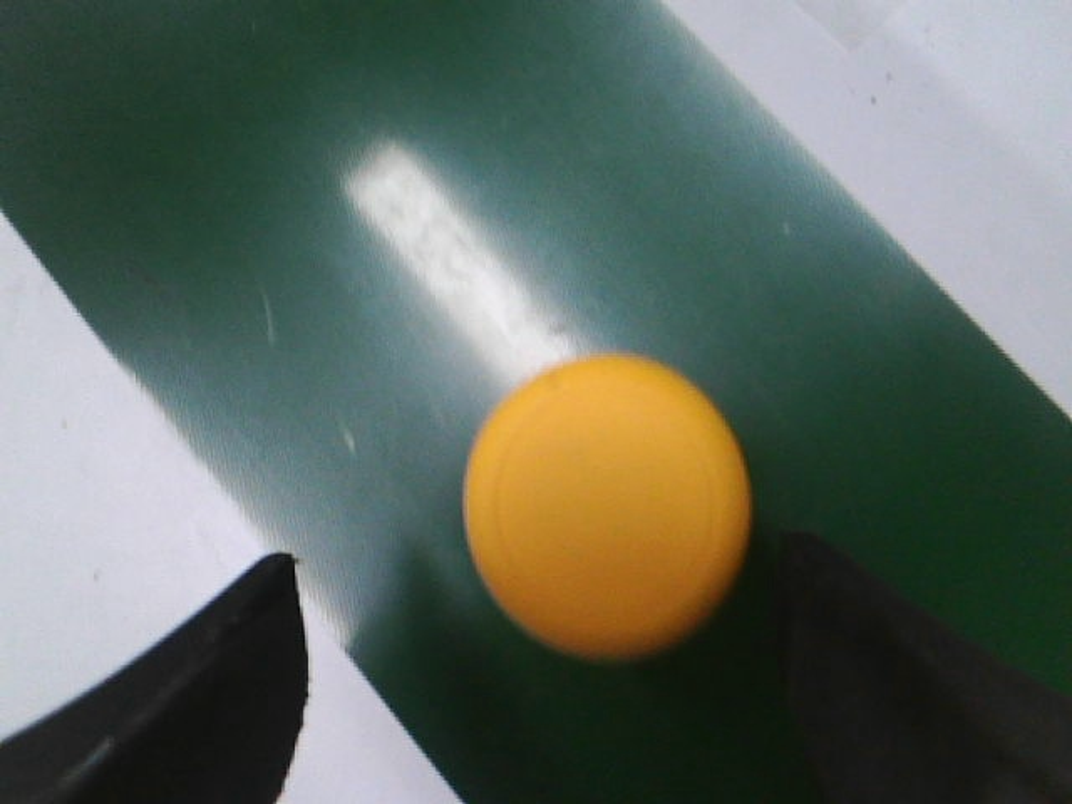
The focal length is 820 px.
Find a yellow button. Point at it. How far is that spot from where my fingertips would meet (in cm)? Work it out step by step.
Where the fingertips would meet: pixel (552, 609), depth ~ 11.7 cm
Yellow button: pixel (608, 498), depth ~ 11.0 cm
Forward = object depth - fingertip depth = 11.0 - 11.7 = -0.7 cm
Right of the fingertips ~ 0.7 cm
Down from the fingertips ~ -1.7 cm
Distance = sqrt(forward**2 + right**2 + down**2) = sqrt((-0.7)**2 + 0.7**2 + (-1.7)**2) = 2.0 cm
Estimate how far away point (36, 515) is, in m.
0.271
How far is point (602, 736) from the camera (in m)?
0.175
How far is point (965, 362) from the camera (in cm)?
17.3
